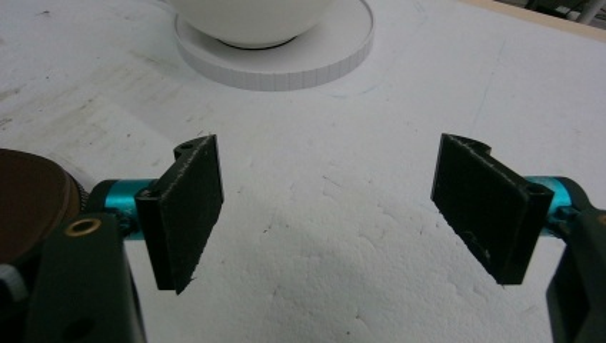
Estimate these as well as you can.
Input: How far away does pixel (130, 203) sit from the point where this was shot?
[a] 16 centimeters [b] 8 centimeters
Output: b
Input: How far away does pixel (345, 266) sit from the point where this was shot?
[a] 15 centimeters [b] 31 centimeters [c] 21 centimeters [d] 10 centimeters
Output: a
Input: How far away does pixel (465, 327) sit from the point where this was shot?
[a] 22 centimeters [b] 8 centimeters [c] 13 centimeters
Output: c
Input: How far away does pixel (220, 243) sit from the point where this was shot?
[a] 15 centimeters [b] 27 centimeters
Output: a
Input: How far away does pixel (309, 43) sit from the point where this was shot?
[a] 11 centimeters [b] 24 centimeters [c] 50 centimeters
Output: b
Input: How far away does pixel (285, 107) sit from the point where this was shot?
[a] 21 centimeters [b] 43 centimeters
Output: a
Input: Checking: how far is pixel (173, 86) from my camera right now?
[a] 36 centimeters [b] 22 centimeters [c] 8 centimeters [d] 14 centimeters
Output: b
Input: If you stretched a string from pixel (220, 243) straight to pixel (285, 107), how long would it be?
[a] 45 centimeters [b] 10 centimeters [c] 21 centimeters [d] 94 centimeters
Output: b
